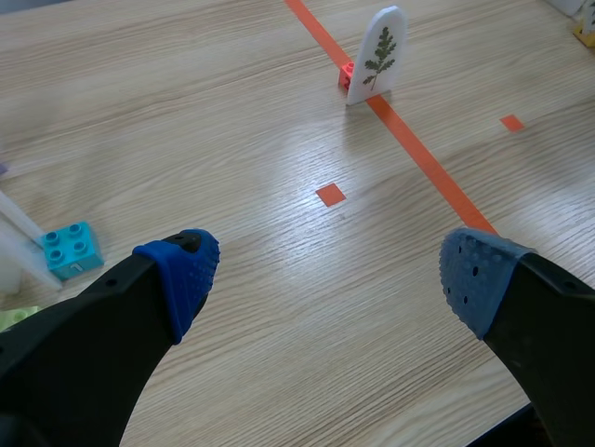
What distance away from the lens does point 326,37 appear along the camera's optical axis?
433 mm

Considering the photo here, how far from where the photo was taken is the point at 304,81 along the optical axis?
15.48 inches

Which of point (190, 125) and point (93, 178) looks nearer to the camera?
point (93, 178)

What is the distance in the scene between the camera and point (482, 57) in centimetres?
43.0

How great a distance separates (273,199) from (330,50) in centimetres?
21.7

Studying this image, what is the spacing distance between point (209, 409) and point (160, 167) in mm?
209

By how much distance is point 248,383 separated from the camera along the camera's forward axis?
24.6 cm

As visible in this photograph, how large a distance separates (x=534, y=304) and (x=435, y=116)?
337 mm

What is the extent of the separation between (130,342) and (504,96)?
44.6 centimetres

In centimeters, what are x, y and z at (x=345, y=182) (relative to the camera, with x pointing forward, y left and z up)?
(33.1, -4.0, 4.5)

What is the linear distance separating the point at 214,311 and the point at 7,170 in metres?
0.232

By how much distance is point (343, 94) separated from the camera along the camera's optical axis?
387mm

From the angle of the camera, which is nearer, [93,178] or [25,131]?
[93,178]

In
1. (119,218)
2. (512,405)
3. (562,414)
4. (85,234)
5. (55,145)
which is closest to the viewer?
(562,414)

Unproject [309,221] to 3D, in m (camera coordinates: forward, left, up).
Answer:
(0.309, -0.007, 0.009)

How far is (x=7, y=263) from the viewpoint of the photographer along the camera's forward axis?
25.0cm

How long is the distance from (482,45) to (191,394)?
0.491 m

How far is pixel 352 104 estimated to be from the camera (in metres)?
0.381

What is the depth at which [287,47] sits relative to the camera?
0.420m

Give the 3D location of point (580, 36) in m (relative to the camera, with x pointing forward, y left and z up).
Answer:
(0.455, -0.352, 0.245)

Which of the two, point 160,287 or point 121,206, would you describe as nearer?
point 160,287

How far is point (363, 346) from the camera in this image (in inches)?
10.28

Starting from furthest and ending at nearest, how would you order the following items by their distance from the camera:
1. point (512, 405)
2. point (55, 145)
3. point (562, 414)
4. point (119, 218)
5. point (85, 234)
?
1. point (55, 145)
2. point (119, 218)
3. point (85, 234)
4. point (512, 405)
5. point (562, 414)
